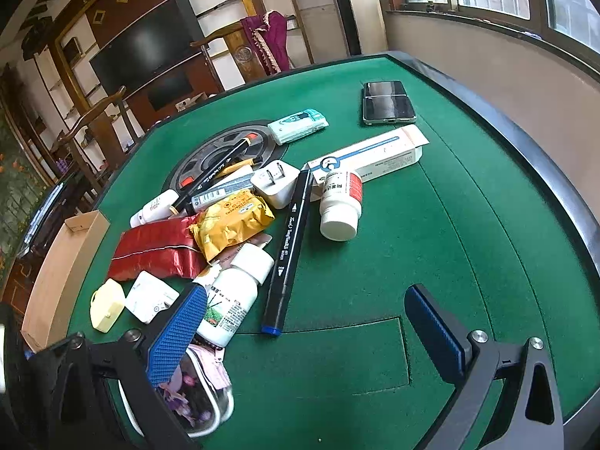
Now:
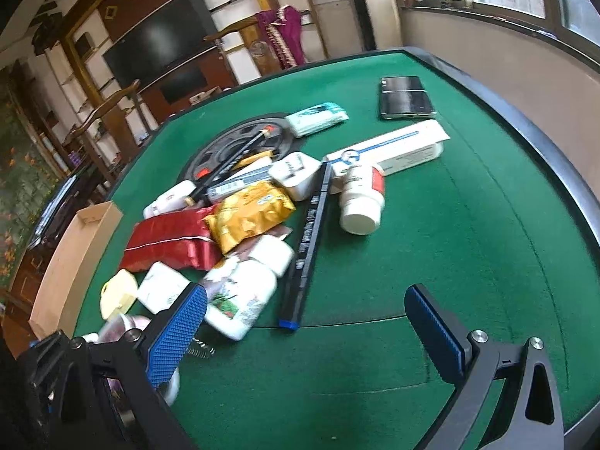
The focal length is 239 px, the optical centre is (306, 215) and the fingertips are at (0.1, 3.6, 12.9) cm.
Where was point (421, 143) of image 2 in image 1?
[401, 148]
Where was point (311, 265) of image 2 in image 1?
[290, 272]
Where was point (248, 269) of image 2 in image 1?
[230, 277]
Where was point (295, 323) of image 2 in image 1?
[278, 328]
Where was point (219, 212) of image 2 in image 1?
[202, 221]
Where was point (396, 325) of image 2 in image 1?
[382, 328]
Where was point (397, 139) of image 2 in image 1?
[378, 144]
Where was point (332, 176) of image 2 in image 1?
[312, 184]
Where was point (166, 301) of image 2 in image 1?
[153, 309]
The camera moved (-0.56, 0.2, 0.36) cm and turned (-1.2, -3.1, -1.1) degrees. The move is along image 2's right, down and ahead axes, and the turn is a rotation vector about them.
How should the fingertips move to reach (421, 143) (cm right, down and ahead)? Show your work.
Same point in image 1: (401, 148)
Lens distortion: too large to triangulate
Estimated depth ≈ 21.3 cm
Right of the camera ≈ 11.7 cm
Down from the camera ≈ -7.3 cm
Offset = (right, down, depth) - fingertips = (11.7, -7.3, 21.3) - (0.1, 3.6, 12.9) = (11.6, -10.9, 8.4) cm
Between the fingers? no
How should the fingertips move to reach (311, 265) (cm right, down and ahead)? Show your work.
Same point in image 1: (290, 272)
Lens distortion: small
Without the rotation = (290, 272) rotated by (1.2, 3.1, 1.1) degrees = (302, 266)
Shift in x = 302 - 311 = -9 px, too small to triangulate
Estimated depth ≈ 17.8 cm
Right of the camera = (x - centre x) * depth / focal length = (311 - 306) * 17.8 / 239 = 0.4 cm
Down from the camera = (y - centre y) * depth / focal length = (265 - 215) * 17.8 / 239 = 3.7 cm
Offset = (right, down, depth) - fingertips = (0.4, 3.7, 17.8) - (0.1, 3.6, 12.9) = (0.3, 0.1, 4.9) cm
Between the fingers? no
